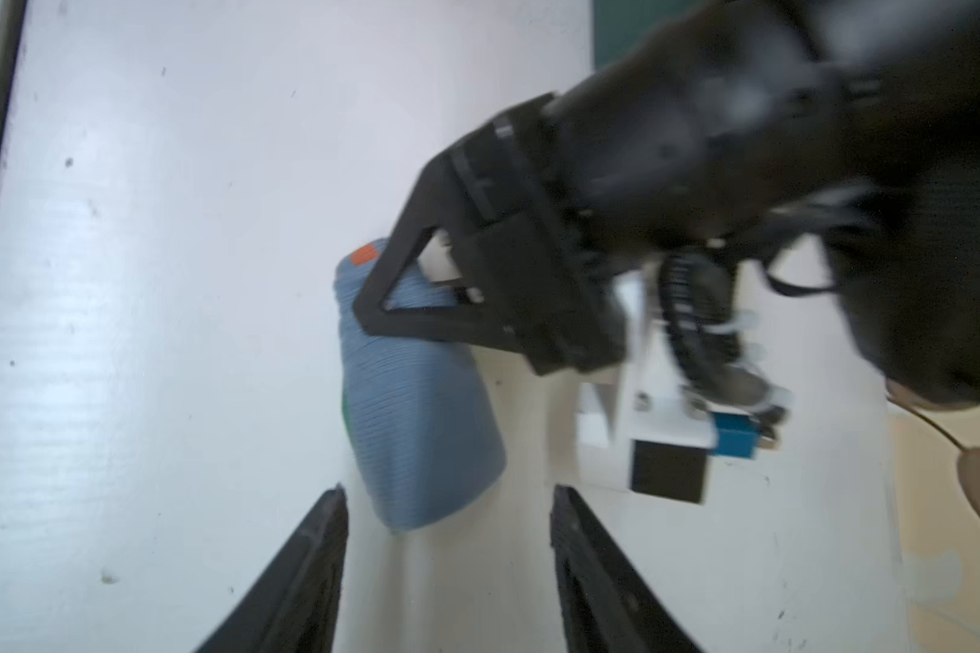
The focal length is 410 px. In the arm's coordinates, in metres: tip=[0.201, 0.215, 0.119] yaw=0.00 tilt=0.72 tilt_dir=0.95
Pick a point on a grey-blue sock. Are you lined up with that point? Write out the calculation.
Grey-blue sock: pixel (420, 430)
Where the gripper would land, going straight down: (353, 431)
Gap right in the image ≈ 0.022 m
Gap up in the image ≈ 0.002 m
Image right, in the arm's axes = (cos(yaw), sin(yaw)) = (cos(0.00), sin(0.00)) = (1.000, 0.000)
Image up, in the arm's axes = (-sin(yaw), cos(yaw)) = (0.000, 1.000)
Move = gap right × image right + gap up × image up = 0.022 × (1.000, 0.000) + 0.002 × (0.000, 1.000) = (0.022, 0.002) m
Goal = tip + move = (0.201, 0.215) + (0.022, 0.002) = (0.223, 0.217) m
Distance to move = √(0.022² + 0.002²) = 0.022 m
Lined up (within 0.02 m)? 0.022 ≥ 0.02, so no
